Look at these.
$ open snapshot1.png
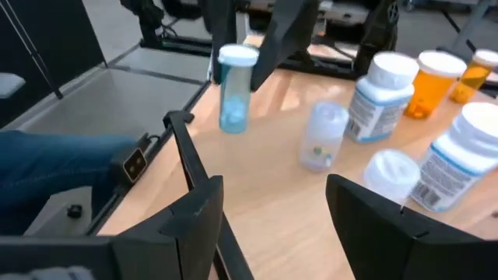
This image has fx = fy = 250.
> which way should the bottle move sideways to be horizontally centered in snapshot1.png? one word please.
Left
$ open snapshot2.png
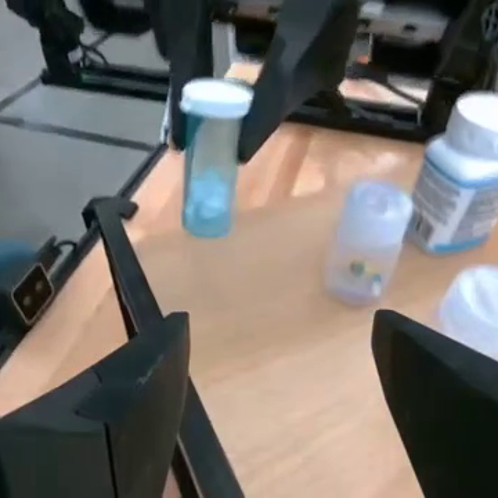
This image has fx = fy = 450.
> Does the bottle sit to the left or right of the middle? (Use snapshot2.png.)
Right
